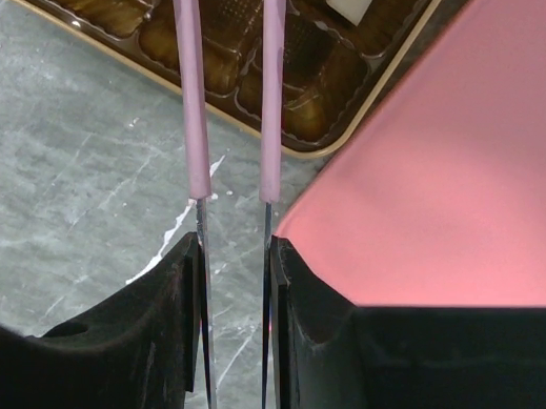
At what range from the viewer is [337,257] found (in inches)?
10.63

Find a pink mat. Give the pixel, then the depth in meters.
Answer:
(487,96), 0.226 meters

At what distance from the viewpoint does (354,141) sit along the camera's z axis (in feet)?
0.759

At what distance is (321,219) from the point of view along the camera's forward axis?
258 millimetres

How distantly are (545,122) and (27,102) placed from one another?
10.49 inches

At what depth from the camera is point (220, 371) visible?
12.38 inches

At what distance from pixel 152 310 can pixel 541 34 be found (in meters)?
0.220

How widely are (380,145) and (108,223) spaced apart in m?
0.160

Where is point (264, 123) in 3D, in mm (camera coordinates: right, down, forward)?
(-3, -24, 134)

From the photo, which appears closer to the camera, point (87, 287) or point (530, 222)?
point (530, 222)

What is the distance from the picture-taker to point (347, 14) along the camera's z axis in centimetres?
18.3

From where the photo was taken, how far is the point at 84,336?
0.221 feet

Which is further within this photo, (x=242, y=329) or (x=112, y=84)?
(x=242, y=329)

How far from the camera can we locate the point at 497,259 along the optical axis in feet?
0.879

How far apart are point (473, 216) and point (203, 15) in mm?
178

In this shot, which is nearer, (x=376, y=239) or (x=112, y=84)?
(x=112, y=84)

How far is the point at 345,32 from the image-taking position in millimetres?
184

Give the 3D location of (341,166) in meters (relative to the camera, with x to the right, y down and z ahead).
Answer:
(0.036, -0.020, 0.244)
